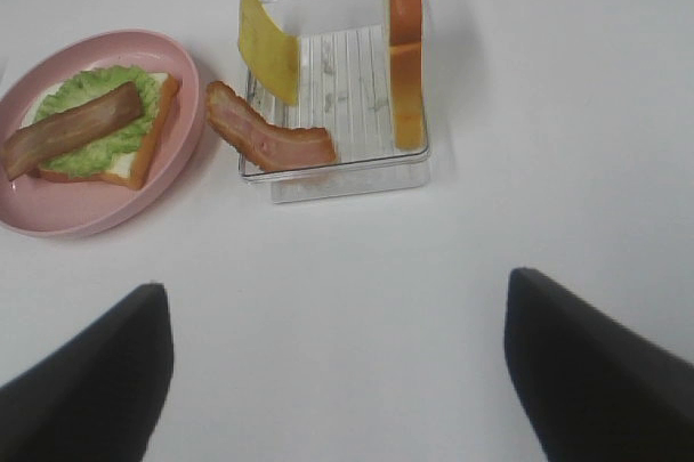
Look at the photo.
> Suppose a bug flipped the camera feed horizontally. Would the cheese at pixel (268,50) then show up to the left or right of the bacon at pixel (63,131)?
left
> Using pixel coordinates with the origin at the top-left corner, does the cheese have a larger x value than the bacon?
yes
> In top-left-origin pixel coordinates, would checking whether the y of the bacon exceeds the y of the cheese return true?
yes
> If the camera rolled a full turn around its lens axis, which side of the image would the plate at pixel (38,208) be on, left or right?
left
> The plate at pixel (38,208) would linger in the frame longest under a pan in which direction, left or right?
left
